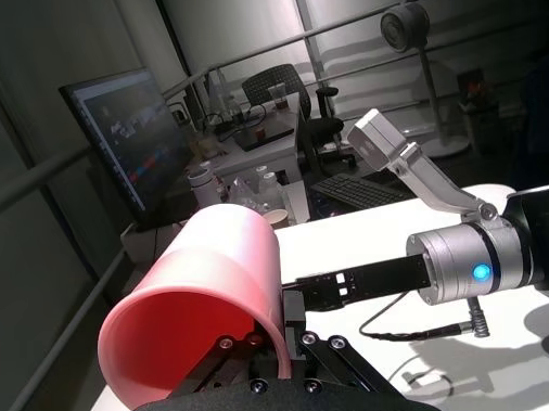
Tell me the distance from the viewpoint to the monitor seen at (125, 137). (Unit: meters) 1.12
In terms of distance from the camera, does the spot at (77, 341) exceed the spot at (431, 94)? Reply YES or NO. NO
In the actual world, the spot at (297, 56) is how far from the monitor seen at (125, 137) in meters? 2.56
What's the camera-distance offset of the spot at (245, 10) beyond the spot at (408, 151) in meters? 2.95
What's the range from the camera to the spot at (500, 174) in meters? 2.53
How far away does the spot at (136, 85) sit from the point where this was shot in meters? 1.35
